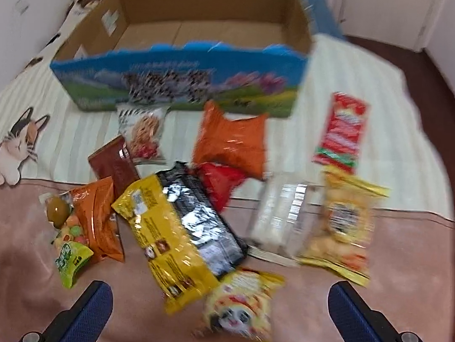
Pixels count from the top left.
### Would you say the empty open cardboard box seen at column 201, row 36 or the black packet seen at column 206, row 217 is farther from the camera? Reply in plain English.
The empty open cardboard box is deeper.

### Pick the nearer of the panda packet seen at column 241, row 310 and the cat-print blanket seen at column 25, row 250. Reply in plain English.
The panda packet is nearer the lens.

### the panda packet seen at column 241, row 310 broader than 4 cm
Yes

